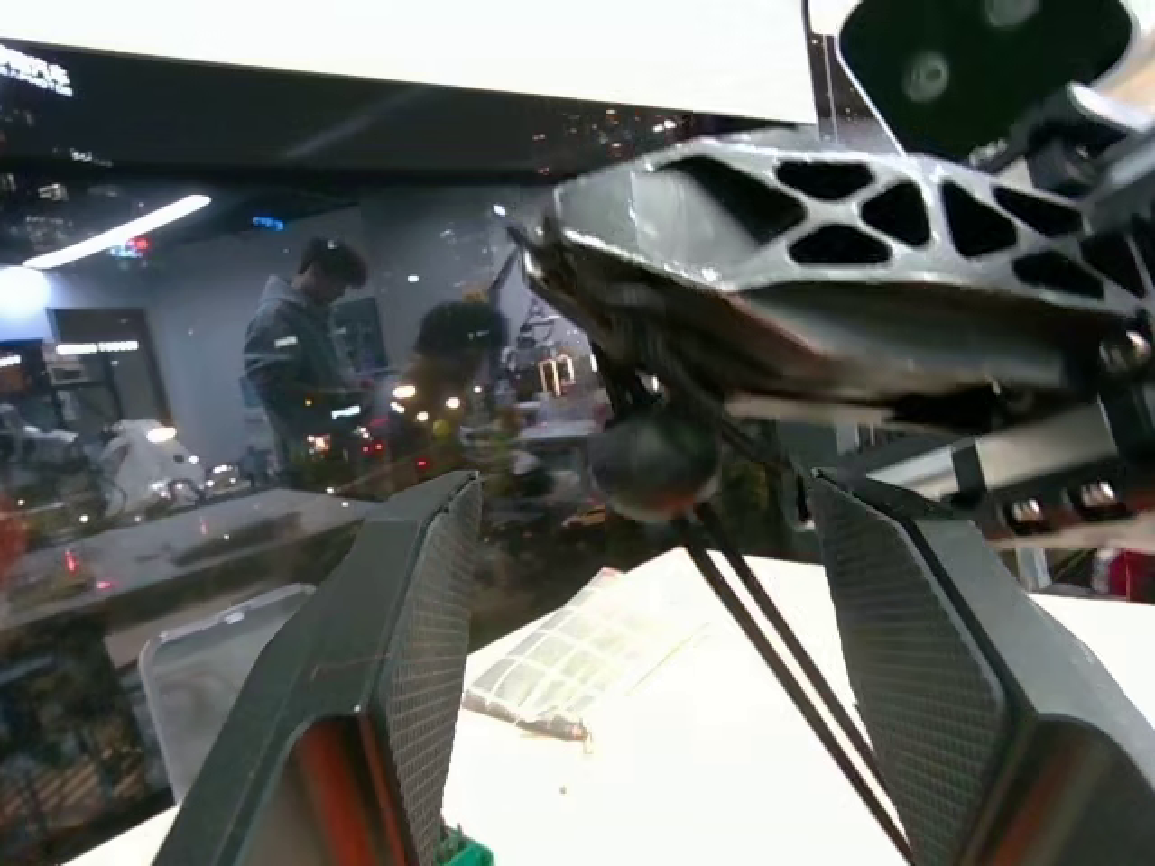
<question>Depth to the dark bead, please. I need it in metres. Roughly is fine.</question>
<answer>Somewhere near 0.09 m.</answer>
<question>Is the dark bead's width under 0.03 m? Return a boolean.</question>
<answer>True</answer>
